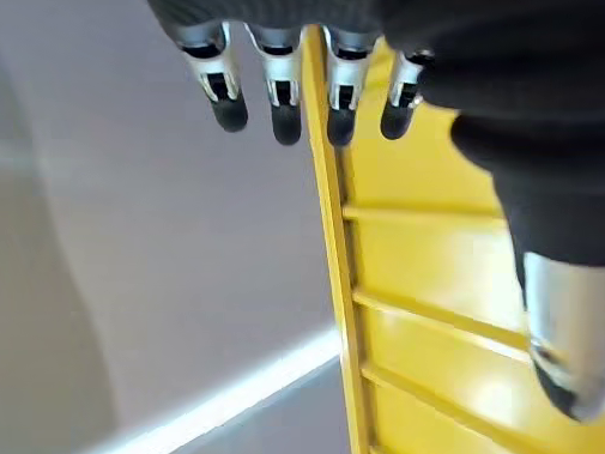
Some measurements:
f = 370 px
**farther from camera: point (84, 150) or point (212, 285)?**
Point (212, 285)

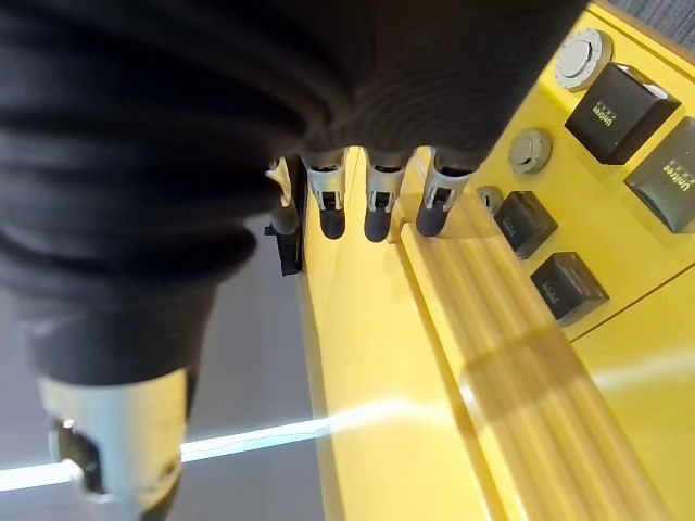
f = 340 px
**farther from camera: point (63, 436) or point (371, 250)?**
Point (371, 250)

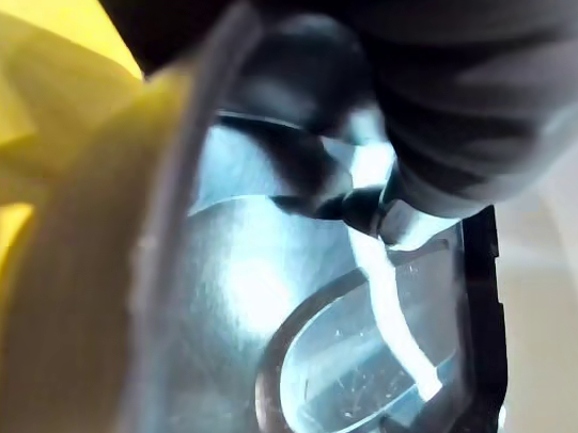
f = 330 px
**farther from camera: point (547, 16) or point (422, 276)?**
Point (422, 276)

